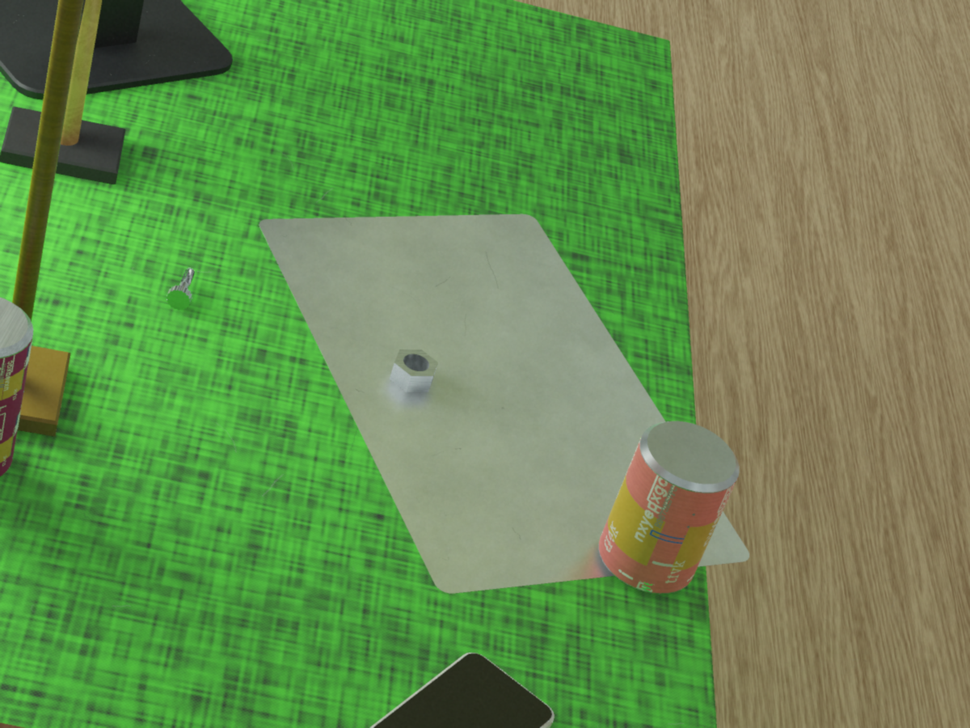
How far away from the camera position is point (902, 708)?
8.092ft

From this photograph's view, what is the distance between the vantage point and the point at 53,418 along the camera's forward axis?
58.07 inches

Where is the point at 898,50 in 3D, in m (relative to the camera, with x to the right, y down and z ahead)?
(0.760, -0.576, 3.831)

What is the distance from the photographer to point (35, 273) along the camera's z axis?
4.706ft

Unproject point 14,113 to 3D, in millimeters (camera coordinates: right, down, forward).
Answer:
(-395, -210, 1753)

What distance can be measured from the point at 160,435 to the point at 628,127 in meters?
0.701

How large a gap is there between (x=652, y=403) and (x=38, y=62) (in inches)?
24.46

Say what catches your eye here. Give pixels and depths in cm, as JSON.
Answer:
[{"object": "nut", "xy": [413, 370], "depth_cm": 162.0}, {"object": "can", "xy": [668, 506], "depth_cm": 146.3}]

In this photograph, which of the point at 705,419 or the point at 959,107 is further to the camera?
the point at 959,107

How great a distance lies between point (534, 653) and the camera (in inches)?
56.71

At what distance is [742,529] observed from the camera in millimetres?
2646

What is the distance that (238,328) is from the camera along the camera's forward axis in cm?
163.3

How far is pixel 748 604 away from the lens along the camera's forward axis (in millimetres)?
2537

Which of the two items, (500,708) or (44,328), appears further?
(44,328)

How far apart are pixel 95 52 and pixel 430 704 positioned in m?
0.776

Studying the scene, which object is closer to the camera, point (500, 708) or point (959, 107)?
point (500, 708)

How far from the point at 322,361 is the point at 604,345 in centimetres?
25.4

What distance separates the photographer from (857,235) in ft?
10.763
